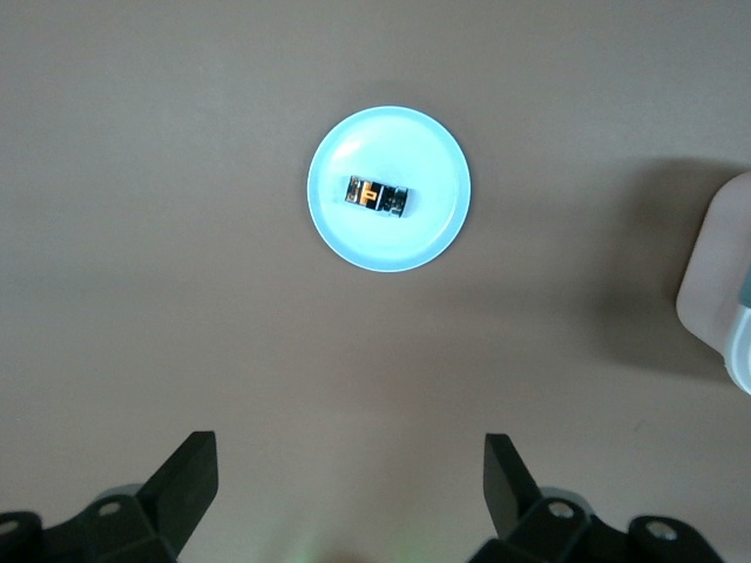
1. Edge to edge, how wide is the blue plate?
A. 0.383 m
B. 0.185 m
B
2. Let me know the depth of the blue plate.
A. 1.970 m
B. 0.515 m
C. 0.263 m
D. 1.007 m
B
